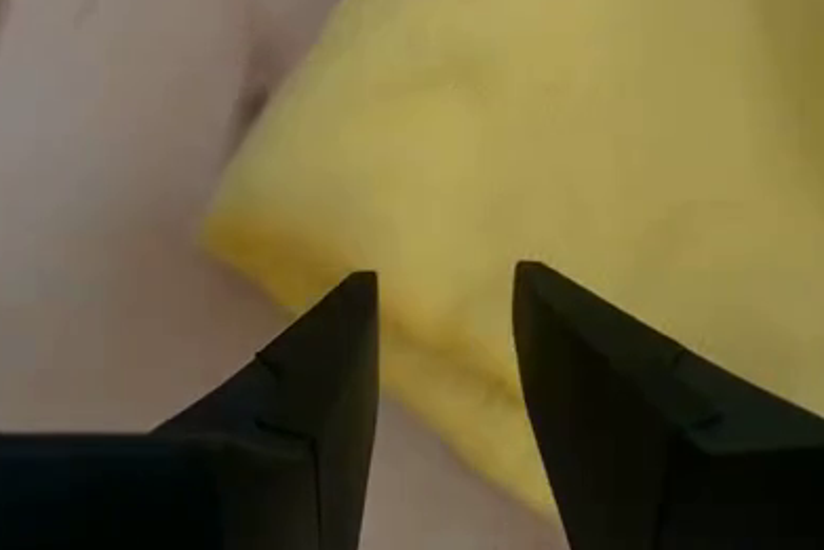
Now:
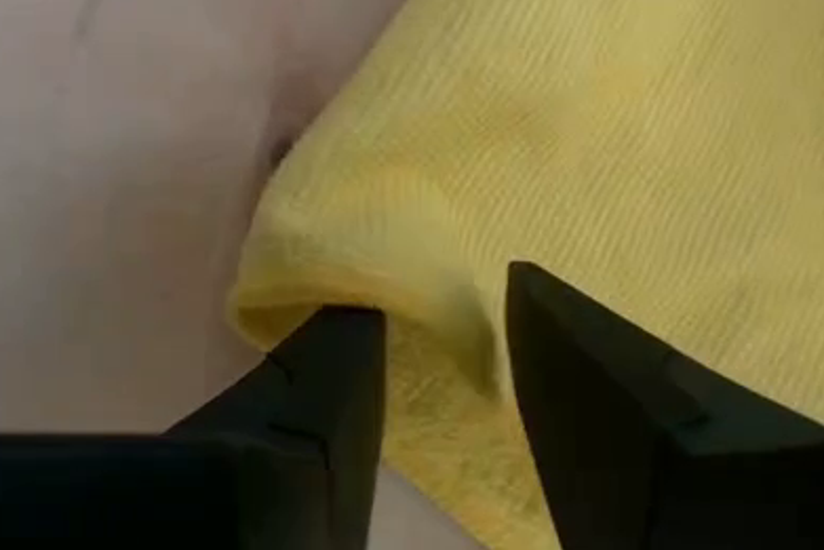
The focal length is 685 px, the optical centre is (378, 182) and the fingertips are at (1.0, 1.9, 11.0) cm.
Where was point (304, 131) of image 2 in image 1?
[274, 93]
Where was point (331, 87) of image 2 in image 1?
[296, 52]
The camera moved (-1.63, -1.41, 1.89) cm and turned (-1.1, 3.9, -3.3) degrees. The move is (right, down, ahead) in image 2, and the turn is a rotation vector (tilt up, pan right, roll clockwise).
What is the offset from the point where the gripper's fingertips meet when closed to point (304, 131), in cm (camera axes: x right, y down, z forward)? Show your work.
Same point in image 1: (274, 93)
Lens distortion: small
Without the rotation = (274, 93) rotated by (1.1, -3.9, 3.3) degrees = (231, 71)
Parallax in x = 231 - 304 = -73 px
Pixels from centre = 231 - 378 = -147 px
Depth = (focal length * move right - pixels from centre * move ahead) / parallax = (685 * (-1.63) - (-147) * 1.89) / (-73) = (-1116.55 - (-277.83)) / (-73) = -838.72 / (-73) = 11.5 cm
Right of the camera = (x - centre x) * depth / focal length = (304 - 378) * 11.5 / 685 = -1.2 cm
Down from the camera = (y - centre y) * depth / focal length = (131 - 182) * 11.5 / 685 = -0.9 cm
From the fingertips = (right, down, depth) - fingertips = (-1.2, -0.9, 11.5) - (1.0, 1.9, 11.0) = (-2.2, -2.8, 0.5) cm
Would closing now pinch that exact spot? no
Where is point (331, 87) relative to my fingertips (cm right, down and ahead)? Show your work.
Same point in image 1: (296, 52)
Lens distortion: small
Without the rotation = (296, 52) rotated by (1.1, -3.9, 3.3) degrees = (256, 31)
Parallax in x = 256 - 331 = -75 px
Pixels from centre = 256 - 378 = -122 px
Depth = (focal length * move right - pixels from centre * move ahead) / parallax = (685 * (-1.63) - (-122) * 1.89) / (-75) = (-1116.55 - (-230.58)) / (-75) = -885.97 / (-75) = 11.8 cm
Right of the camera = (x - centre x) * depth / focal length = (331 - 378) * 11.8 / 685 = -0.8 cm
Down from the camera = (y - centre y) * depth / focal length = (87 - 182) * 11.8 / 685 = -1.6 cm
From the fingertips = (right, down, depth) - fingertips = (-0.8, -1.6, 11.8) - (1.0, 1.9, 11.0) = (-1.8, -3.5, 0.8) cm
Would closing now pinch that exact spot? no
